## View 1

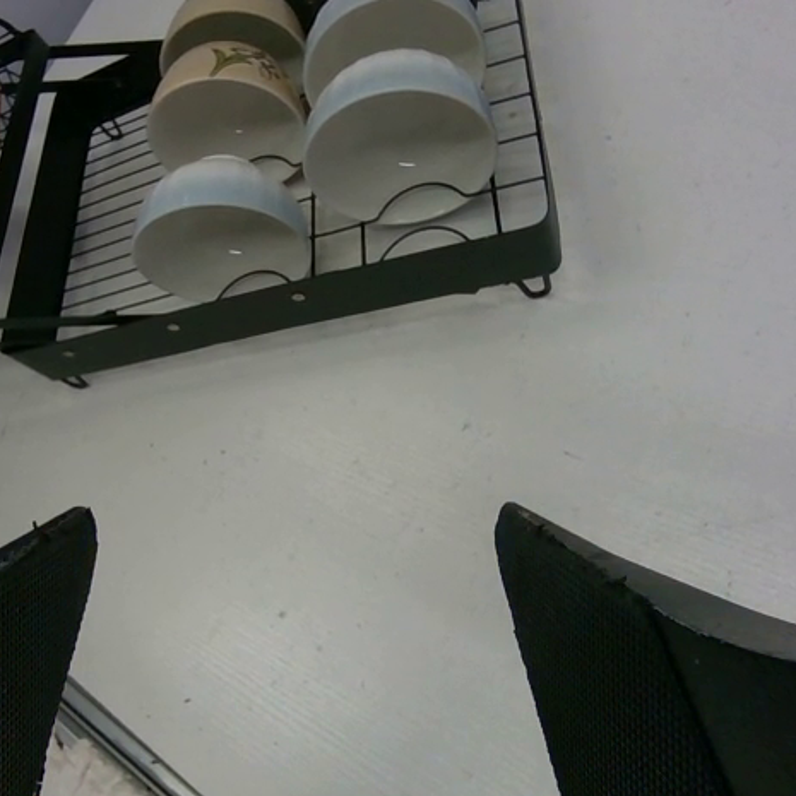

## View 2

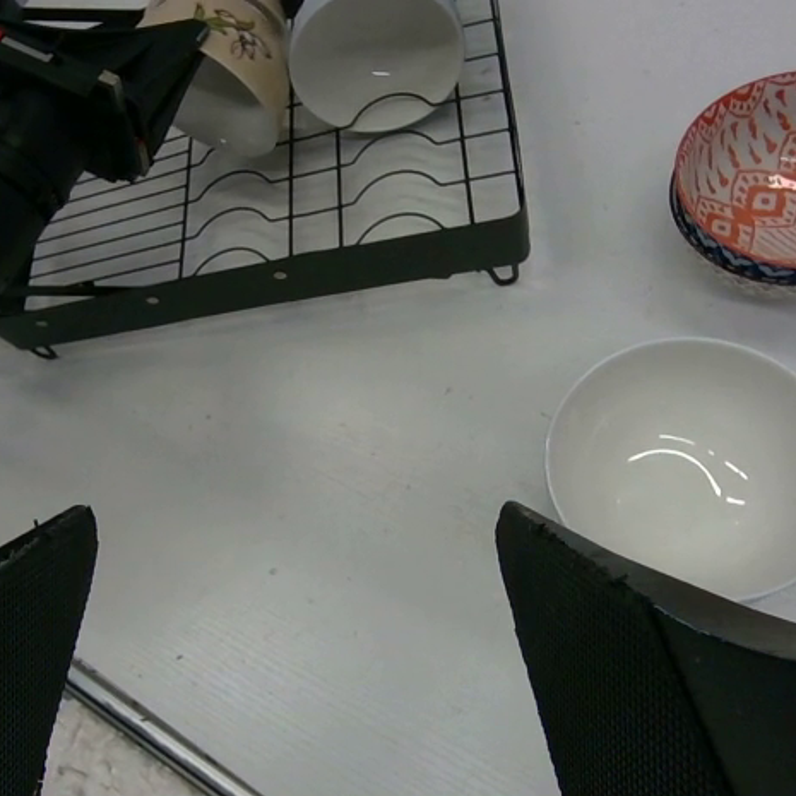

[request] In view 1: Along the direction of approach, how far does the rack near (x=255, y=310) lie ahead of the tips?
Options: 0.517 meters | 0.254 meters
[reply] 0.254 meters
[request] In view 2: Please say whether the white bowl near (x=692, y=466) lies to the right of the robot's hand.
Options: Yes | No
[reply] Yes
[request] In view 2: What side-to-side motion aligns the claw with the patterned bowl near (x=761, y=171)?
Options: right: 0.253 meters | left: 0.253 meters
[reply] right: 0.253 meters
